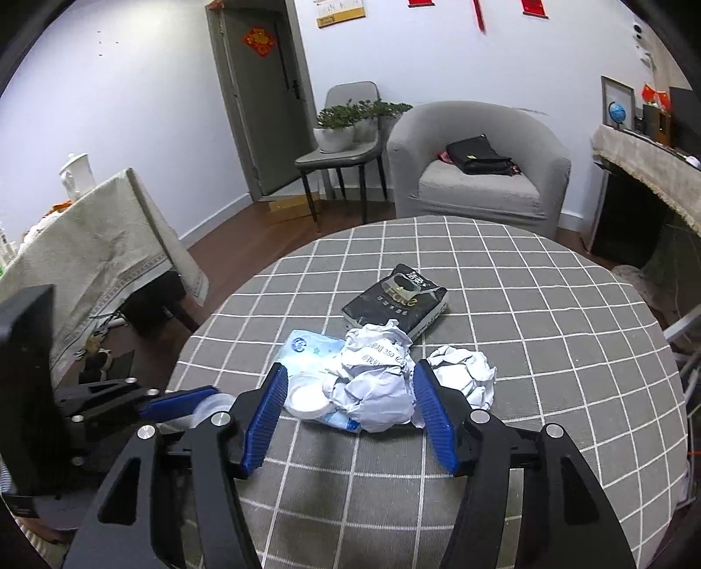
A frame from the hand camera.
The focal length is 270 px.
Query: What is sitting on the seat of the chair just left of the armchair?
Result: Potted green plants
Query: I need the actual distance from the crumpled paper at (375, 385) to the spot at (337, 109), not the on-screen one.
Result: It's about 140.9 cm.
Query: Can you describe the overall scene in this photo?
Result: The view shows a room with white walls and a dark wooden floor, seen past black gripper parts with blue pads. In front is a rounded table with a grey checked cloth, holding crumpled paper and a few small packages. Behind it are an armchair, a chair with potted plants on it, and a door with a red decoration.
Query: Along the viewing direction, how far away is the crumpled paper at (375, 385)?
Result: Close to 12.8 cm.
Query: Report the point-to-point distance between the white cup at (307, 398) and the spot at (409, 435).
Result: About 6.7 cm apart.
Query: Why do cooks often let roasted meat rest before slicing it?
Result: Resting helps the meat hold on to its juices, so less runs out when it is cut.
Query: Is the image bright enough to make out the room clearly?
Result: Yes, the room is evenly lit and most things are easy to make out, though fine details are a bit soft.
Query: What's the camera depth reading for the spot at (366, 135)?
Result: The camera is 131.1 cm from the spot at (366, 135).
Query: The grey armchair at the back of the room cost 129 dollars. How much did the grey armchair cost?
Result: The grey armchair cost 129 dollars.
